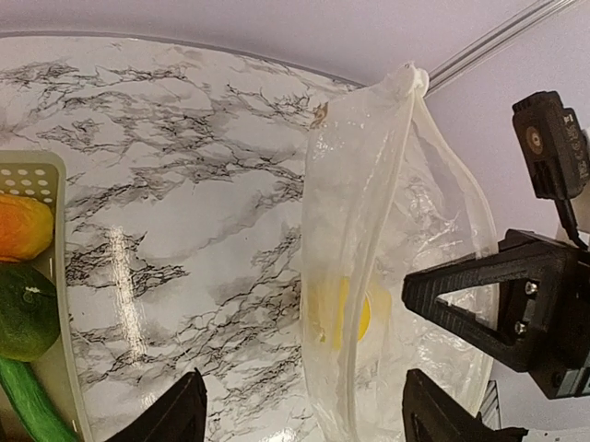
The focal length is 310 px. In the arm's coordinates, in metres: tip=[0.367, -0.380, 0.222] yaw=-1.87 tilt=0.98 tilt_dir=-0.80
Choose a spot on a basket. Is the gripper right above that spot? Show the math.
Basket: pixel (31, 174)
Spot straight below the gripper: (172, 358)
Error right in the picture ≈ -0.145 m
Error up in the picture ≈ 0.118 m
Picture right, in the arm's axes = (cos(yaw), sin(yaw)) = (cos(-1.87), sin(-1.87)) = (-0.295, -0.956)
Picture up, in the arm's axes = (-sin(yaw), cos(yaw)) = (0.956, -0.295)
Move = error right × picture right + error up × picture up = -0.145 × (-0.295, -0.956) + 0.118 × (0.956, -0.295) = (0.156, 0.104) m
Target = tip + move = (0.367, -0.380) + (0.156, 0.104) = (0.523, -0.276) m
Distance to move = √(0.156² + 0.104²) = 0.187 m
Lined up (within 0.02 m)? 0.187 ≥ 0.02, so no
